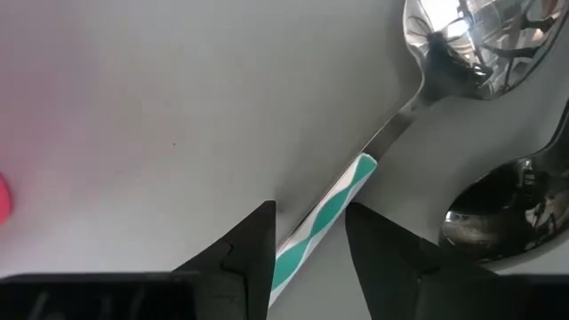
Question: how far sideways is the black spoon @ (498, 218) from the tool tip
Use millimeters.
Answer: 54 mm right

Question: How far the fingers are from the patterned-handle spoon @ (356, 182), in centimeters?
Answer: About 3.0 cm

